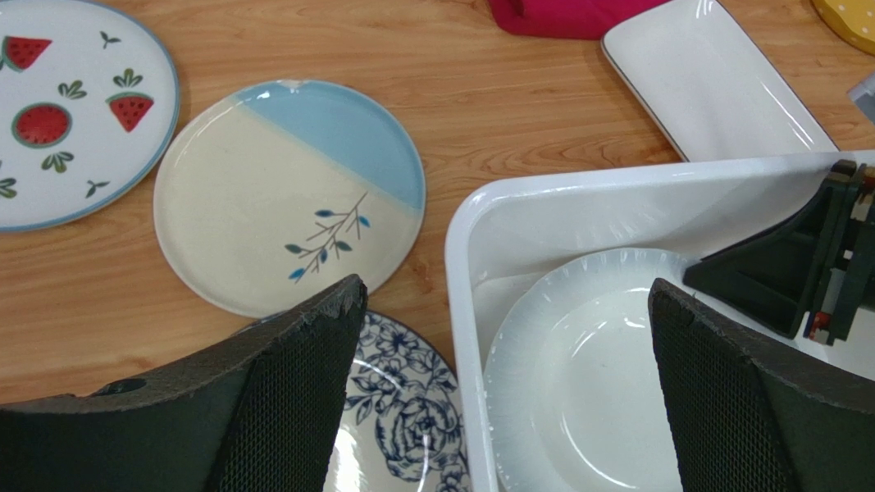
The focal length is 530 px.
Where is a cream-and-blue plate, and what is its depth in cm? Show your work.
Position in the image: (290, 190)
Edge pixels: (155, 225), (421, 163)
Size in pixels = √((421 - 155)² + (225 - 163)²) = 273 px
Actual size ≈ 20.9 cm
Distance from the camera = focal length × actual size / size in pixels = 530 × 20.9 / 273 = 40.6 cm
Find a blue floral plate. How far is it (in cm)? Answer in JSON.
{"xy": [399, 457], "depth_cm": 38.2}
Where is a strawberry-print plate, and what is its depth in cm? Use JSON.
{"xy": [75, 71], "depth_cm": 43.5}
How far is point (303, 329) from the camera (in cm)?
10.7
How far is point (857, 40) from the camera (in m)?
0.60
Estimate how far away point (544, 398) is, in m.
0.35
